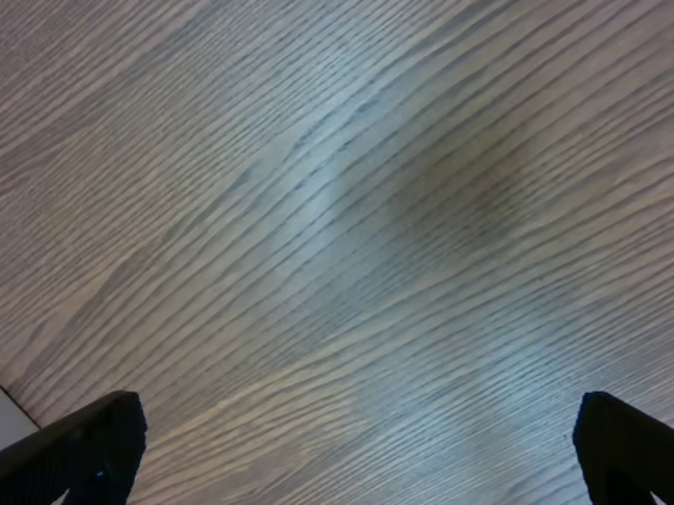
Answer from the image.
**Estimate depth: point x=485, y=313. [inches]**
11.3 inches

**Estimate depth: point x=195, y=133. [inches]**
11.1 inches

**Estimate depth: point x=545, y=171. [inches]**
10.3 inches

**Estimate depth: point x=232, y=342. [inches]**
12.5 inches

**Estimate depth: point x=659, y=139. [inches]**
9.8 inches

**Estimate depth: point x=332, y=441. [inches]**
12.9 inches

